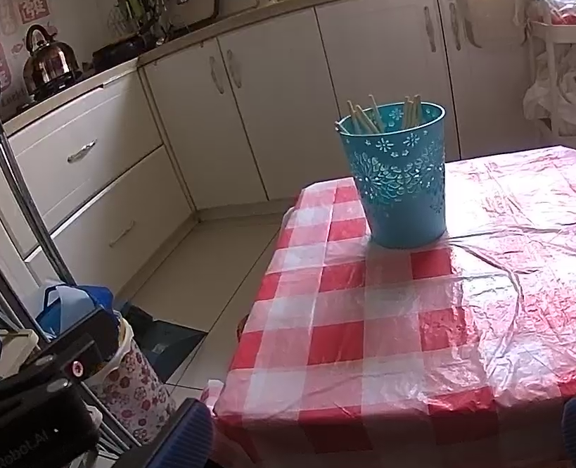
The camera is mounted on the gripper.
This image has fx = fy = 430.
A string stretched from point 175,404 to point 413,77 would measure 114.3 cm.
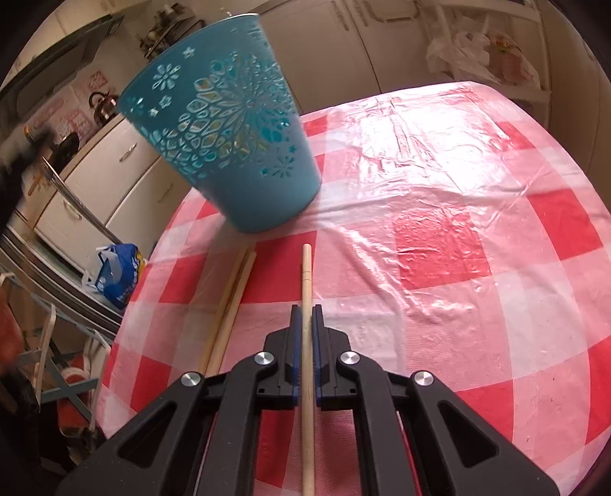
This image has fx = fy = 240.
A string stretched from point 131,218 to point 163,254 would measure 102.4 cm.
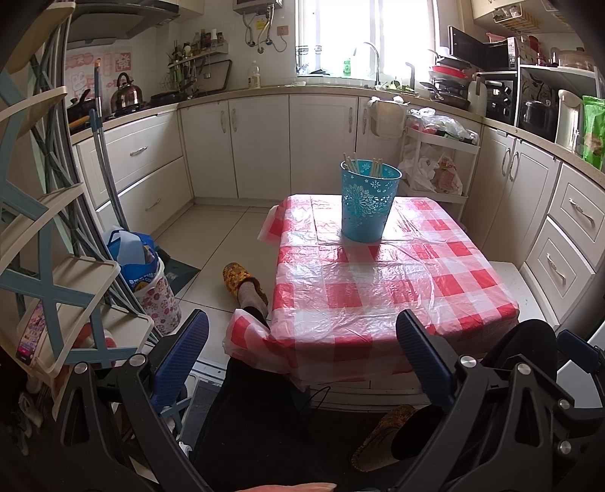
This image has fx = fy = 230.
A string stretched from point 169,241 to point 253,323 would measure 113.9 cm.
